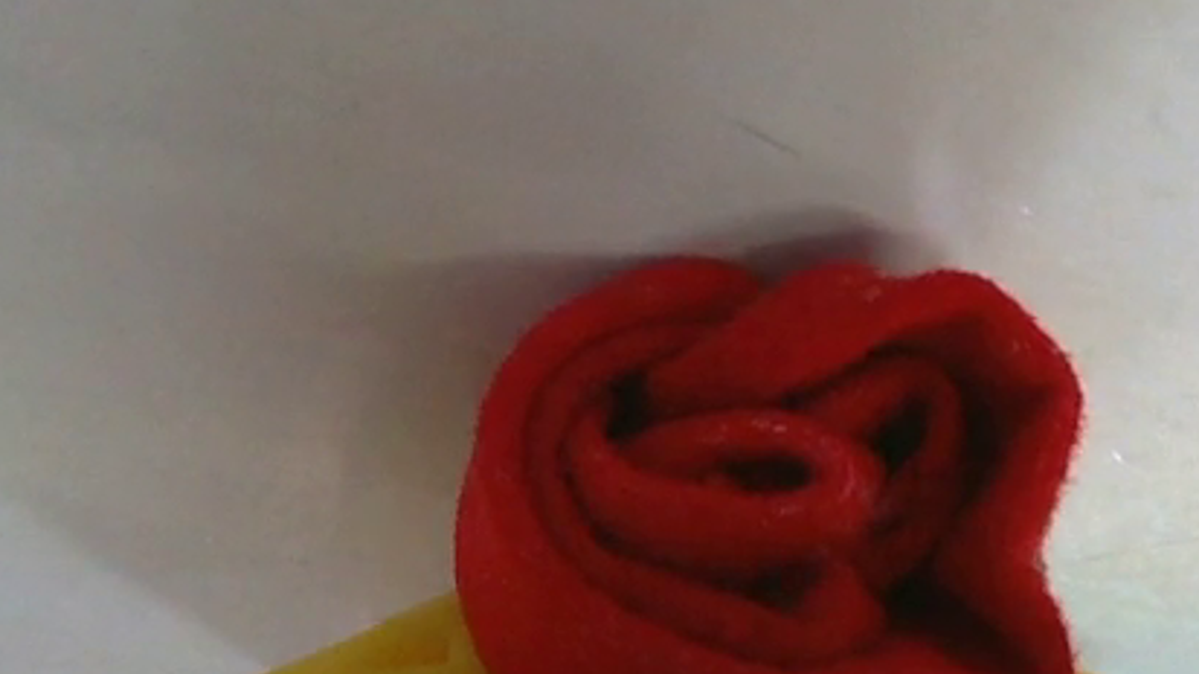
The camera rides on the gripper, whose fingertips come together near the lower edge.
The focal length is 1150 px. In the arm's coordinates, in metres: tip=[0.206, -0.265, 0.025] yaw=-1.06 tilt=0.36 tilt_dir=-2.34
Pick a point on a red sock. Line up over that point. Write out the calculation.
Red sock: at (764, 501)
Where the gripper would land: (649, 546)
Error right in the picture ≈ 0.007 m
Error up in the picture ≈ 0.028 m
Picture right, in the arm's axes = (cos(yaw), sin(yaw)) = (cos(-1.06), sin(-1.06)) = (0.489, -0.872)
Picture up, in the arm's axes = (-sin(yaw), cos(yaw)) = (0.872, 0.489)
Move = error right × picture right + error up × picture up = 0.007 × (0.489, -0.872) + 0.028 × (0.872, 0.489) = (0.028, 0.008) m
Goal = tip + move = (0.206, -0.265) + (0.028, 0.008) = (0.234, -0.257) m
Length of the move = √(0.028² + 0.008²) = 0.029 m
Lined up already (within 0.02 m)? 0.029 ≥ 0.02, so no
